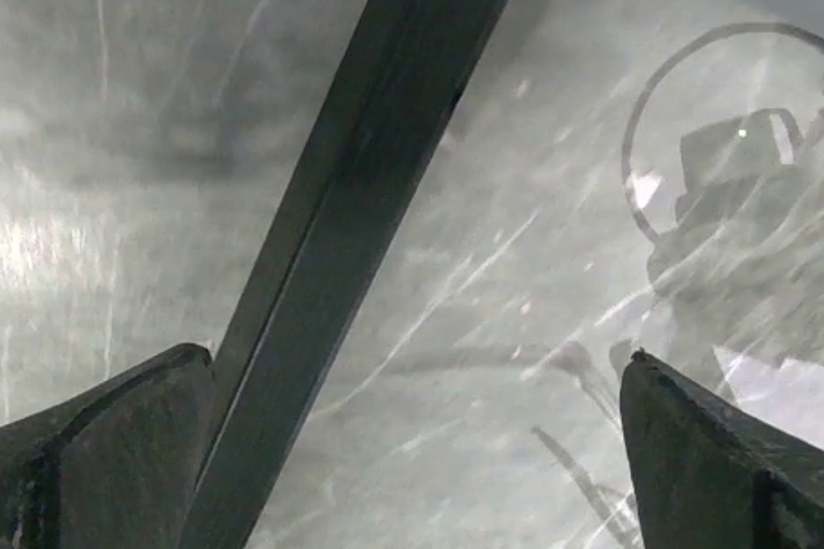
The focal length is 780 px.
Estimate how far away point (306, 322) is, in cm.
20.4
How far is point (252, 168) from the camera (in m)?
0.187
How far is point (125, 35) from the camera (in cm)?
16.4
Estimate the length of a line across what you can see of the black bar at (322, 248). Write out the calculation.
Real span ~ 2.9 cm
Edges: (272, 227), (375, 271)
Apparent span = sqrt((375 - 272)**2 + (271 - 227)**2) = 112 px
